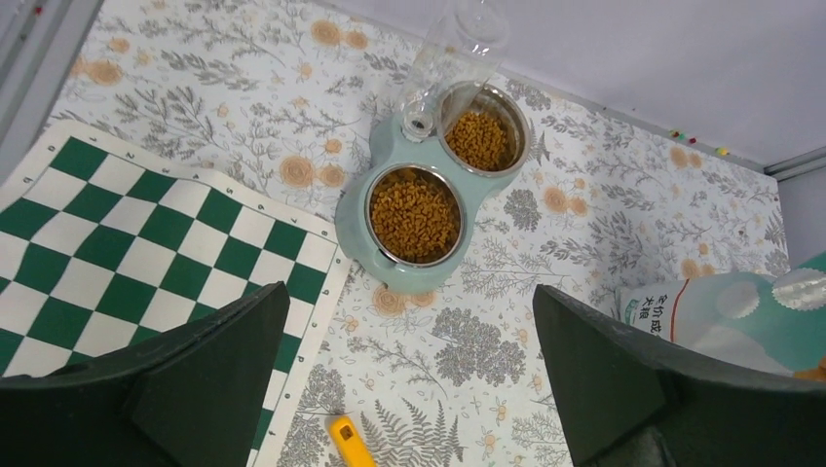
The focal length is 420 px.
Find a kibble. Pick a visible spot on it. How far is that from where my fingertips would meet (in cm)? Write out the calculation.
Where the fingertips would meet: pixel (408, 290), depth ≈ 14.9 cm
Kibble: pixel (414, 211), depth ≈ 47.9 cm
Forward = object depth − fingertip depth = 47.9 − 14.9 = 33.0 cm
Right of the fingertips ≈ 0.2 cm
Down from the fingertips ≈ -4.9 cm
Total distance = √(forward² + right² + down²) = √(33.0² + 0.2² + (-4.9)²) = 33.4 cm
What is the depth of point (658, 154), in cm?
70.6
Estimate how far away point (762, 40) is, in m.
0.549
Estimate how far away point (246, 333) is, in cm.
11.2
